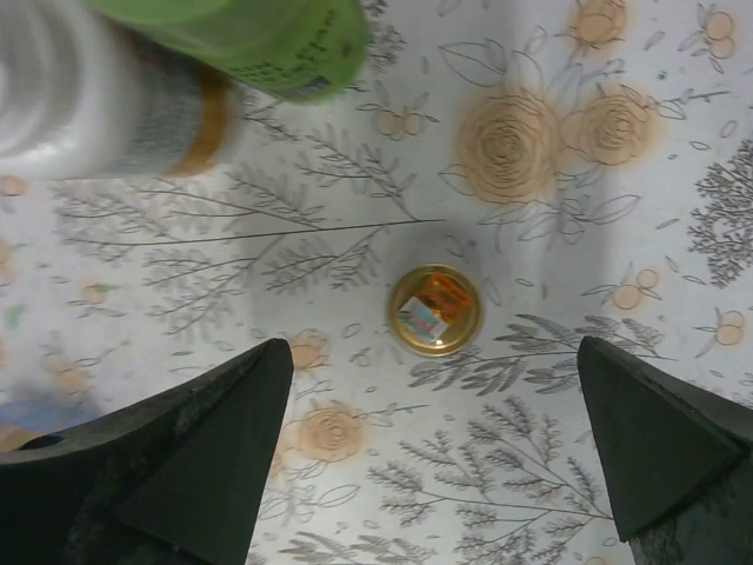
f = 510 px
Based on this wrist cam shot, is the white bottle @ [70, 102] left of where the TCP is now? Return a boolean.

True

Along the approach vector, what's the offset from the TCP to the white bottle @ [70, 102]? I need it in centimetres.

1.7 cm

